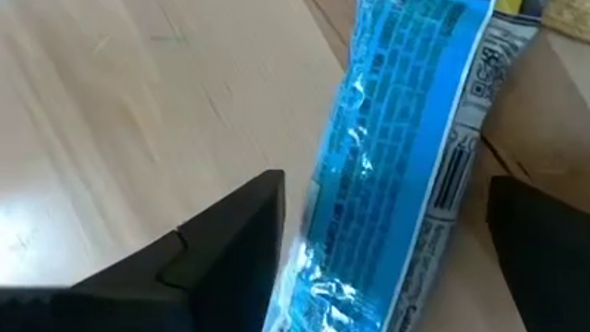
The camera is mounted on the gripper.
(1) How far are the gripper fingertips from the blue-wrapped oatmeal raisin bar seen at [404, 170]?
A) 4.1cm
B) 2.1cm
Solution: B
